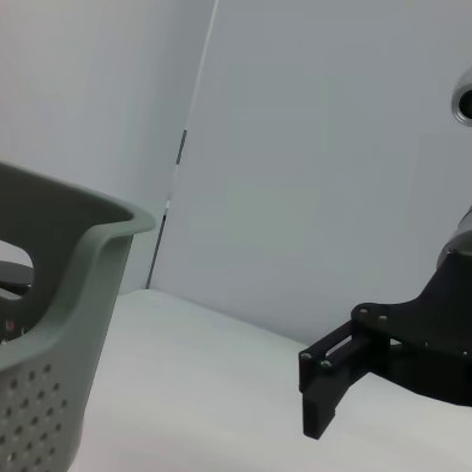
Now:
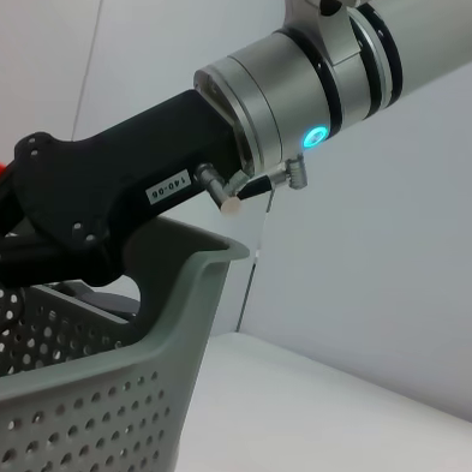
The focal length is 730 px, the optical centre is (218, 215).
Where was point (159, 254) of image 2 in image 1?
[54, 222]
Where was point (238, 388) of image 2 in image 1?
[147, 349]
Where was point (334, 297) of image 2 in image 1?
[245, 250]
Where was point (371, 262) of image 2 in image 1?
[282, 215]
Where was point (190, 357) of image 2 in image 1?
[90, 342]
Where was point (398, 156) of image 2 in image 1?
[309, 106]
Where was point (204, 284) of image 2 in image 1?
[105, 261]
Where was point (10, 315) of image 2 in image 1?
out of view
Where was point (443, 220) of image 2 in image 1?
[354, 172]
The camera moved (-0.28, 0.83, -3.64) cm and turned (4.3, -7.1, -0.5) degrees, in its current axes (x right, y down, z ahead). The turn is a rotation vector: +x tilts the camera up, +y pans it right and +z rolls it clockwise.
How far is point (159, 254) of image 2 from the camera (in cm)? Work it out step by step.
Match in image 1: (54, 222)
Lens distortion: small
With the camera's turn undone = (54, 222) rotated by (-4.3, 7.1, 0.5) degrees = (146, 275)
Shift in y = 275 - 254 = 21 px
Pixels from centre = 275 - 215 = 60 px
Depth = (focal length * move down - pixels from centre * move ahead) / shift = (730 * 0.83 - 60 * (-3.64)) / 21 = (605.9 - (-218.4)) / 21 = 824.3 / 21 = 39.3 cm
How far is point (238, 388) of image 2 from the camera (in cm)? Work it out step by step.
Match in image 1: (147, 349)
Lens distortion: small
With the camera's turn undone = (147, 349) rotated by (-4.3, 7.1, 0.5) degrees = (236, 406)
Shift in y = 406 - 388 = 18 px
Pixels from centre = 406 - 215 = 191 px
Depth = (focal length * move down - pixels from centre * move ahead) / shift = (730 * 0.83 - 191 * (-3.64)) / 18 = (605.9 - (-695.24)) / 18 = 1301.14 / 18 = 72.3 cm
